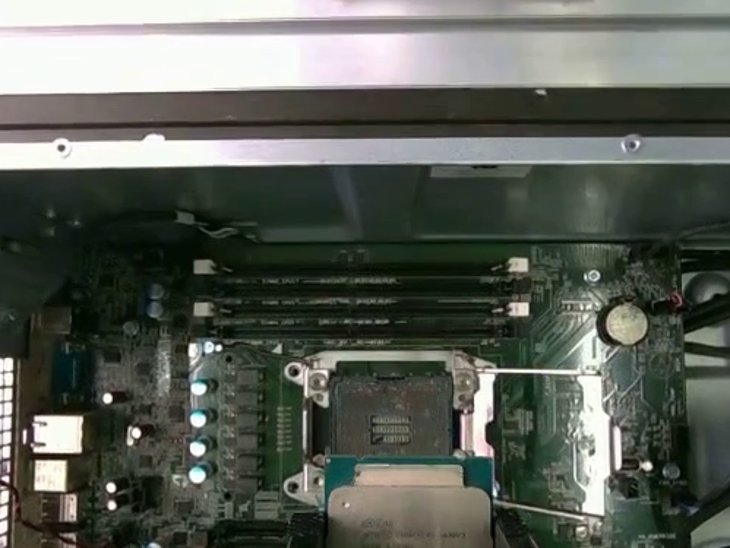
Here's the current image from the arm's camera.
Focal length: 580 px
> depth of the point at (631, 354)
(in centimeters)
About 27.8 cm.
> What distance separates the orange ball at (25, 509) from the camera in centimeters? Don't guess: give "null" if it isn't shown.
null
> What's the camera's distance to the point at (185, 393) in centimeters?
It's about 28.3 cm away.
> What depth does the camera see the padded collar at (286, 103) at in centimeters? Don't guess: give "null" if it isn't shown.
null
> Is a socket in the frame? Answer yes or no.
yes
